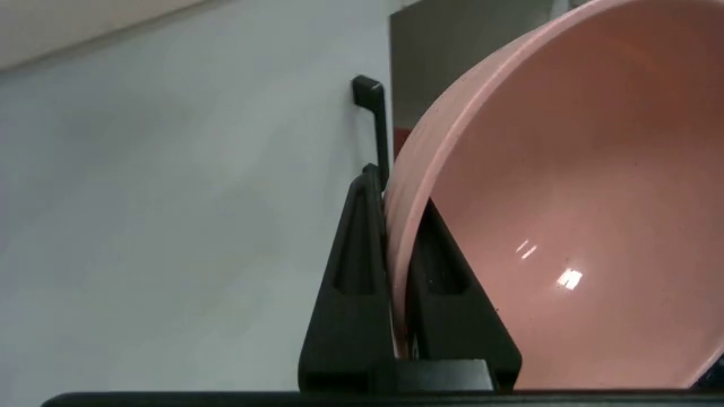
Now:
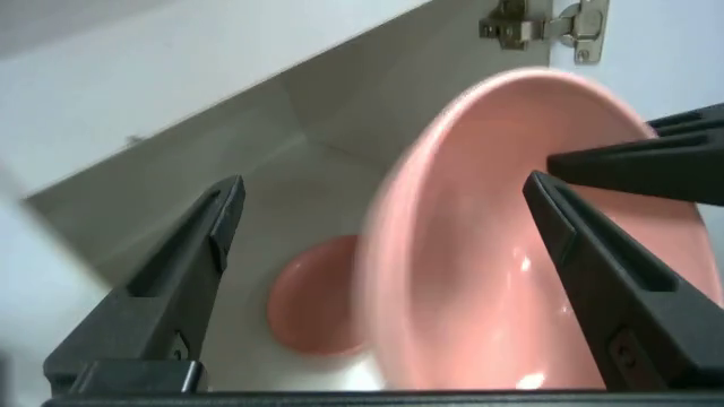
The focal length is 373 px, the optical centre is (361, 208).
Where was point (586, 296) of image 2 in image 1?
on the gripper
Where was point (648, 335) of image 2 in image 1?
on the gripper
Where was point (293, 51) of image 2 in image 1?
out of view
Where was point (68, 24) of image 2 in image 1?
out of view
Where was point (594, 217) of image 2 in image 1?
on the gripper
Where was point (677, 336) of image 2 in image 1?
on the gripper
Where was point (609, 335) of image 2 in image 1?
on the gripper
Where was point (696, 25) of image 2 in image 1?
out of view
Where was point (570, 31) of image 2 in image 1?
out of view
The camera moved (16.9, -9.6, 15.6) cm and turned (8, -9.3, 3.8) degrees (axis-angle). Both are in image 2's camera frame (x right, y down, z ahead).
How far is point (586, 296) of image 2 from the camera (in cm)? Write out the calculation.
Same point in image 1: it moves with the camera, so can't triangulate
Depth ≈ 9.9 cm
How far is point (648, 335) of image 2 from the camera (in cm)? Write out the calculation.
Same point in image 1: it moves with the camera, so can't triangulate
Depth ≈ 7.7 cm
